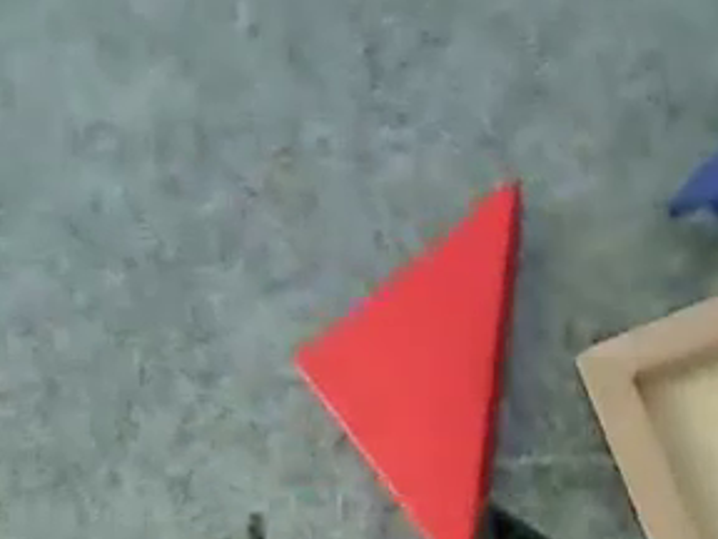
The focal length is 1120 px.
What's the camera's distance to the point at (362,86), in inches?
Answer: Estimated at 11.5 inches.
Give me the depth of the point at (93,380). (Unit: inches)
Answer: Estimated at 11.1 inches.
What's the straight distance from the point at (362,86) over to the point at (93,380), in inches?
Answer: It comes to 4.0 inches.
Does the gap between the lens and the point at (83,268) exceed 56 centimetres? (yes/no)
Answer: No
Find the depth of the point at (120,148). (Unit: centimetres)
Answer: I'd estimate 30.9 centimetres.
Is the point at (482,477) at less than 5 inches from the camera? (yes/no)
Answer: No
